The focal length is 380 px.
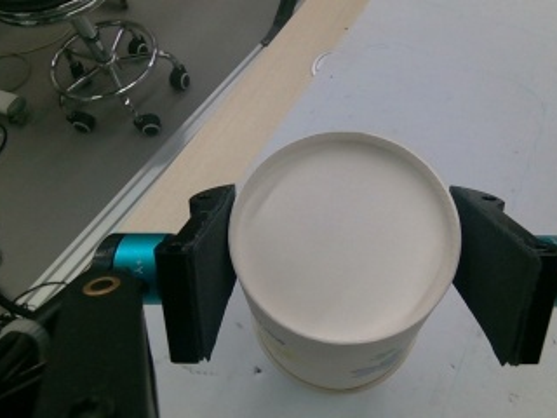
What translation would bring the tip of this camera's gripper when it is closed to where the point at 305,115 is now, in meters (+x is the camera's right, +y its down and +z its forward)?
(0.006, -0.091, 0.225)

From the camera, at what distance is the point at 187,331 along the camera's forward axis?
0.077 meters

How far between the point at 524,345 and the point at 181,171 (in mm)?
318

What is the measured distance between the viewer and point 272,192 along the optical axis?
85mm

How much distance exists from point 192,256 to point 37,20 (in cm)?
98.9

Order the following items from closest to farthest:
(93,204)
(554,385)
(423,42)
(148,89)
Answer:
(554,385), (423,42), (93,204), (148,89)

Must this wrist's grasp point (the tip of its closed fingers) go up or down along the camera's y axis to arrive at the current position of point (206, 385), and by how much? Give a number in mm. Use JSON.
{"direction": "down", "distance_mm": 109}

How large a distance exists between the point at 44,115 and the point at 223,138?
1.147 m

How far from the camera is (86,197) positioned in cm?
110.4

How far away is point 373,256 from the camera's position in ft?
0.248

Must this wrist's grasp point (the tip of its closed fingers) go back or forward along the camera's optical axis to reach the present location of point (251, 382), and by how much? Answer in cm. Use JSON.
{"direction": "forward", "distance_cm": 13.7}

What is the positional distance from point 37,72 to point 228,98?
1.281 m

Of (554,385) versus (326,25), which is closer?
(554,385)

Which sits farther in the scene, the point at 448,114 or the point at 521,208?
the point at 448,114

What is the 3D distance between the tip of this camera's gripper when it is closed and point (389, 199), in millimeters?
34

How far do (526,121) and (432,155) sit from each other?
93 millimetres

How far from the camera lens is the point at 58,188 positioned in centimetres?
112.4

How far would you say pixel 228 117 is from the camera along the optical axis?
0.371 meters

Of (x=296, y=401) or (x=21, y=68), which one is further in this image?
(x=21, y=68)

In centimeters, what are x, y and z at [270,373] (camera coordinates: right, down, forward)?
(-0.5, 10.9, 25.0)

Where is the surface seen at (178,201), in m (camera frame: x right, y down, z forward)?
(-0.086, -0.007, 0.336)

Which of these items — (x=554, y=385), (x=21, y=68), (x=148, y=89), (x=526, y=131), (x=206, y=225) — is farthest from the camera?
(x=21, y=68)

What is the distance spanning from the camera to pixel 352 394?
237 millimetres

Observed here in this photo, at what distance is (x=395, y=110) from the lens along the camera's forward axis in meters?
0.330

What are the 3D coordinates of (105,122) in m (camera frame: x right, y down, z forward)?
(-0.534, -0.267, 1.213)

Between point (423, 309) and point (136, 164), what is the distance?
1163 millimetres

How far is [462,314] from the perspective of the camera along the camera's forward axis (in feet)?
0.822
